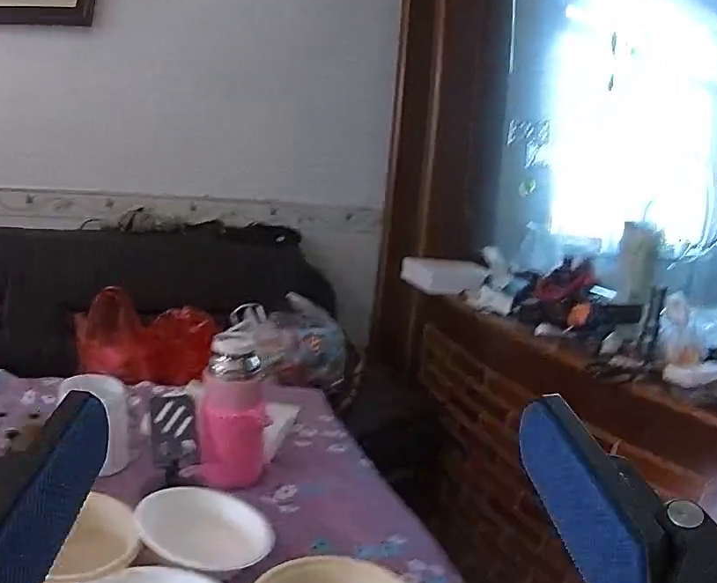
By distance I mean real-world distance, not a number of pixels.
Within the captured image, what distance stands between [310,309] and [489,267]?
0.570 m

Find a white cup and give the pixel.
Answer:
[118, 421]

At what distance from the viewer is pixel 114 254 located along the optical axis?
1.576 meters

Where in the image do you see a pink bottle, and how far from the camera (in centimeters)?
[234, 413], 60.3 centimeters

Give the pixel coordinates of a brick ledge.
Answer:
[586, 402]

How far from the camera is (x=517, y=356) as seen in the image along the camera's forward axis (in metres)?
1.134

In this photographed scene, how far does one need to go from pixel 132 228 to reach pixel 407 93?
105.3 centimetres

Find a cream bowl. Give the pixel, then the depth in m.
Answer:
[87,536], 0.468 m

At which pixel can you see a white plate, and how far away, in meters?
[203,526], 0.523 meters

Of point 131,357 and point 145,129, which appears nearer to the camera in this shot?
point 131,357

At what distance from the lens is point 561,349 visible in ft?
3.452

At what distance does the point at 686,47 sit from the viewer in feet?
2.959

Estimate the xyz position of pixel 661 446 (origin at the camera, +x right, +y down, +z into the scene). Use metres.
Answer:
(0.523, 0.275, 0.803)

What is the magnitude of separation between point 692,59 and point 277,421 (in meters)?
1.060

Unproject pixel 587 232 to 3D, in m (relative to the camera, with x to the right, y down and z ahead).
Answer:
(0.571, -0.135, 1.253)

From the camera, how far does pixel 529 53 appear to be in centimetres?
139.3

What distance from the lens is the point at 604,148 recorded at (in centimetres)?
117.4

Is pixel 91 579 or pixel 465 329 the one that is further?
pixel 465 329

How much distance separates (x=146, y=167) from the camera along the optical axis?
69.01 inches

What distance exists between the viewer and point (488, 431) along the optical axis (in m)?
1.219

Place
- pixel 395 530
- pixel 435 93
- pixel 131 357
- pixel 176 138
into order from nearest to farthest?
pixel 395 530, pixel 131 357, pixel 435 93, pixel 176 138

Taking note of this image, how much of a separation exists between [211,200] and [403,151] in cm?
70.4
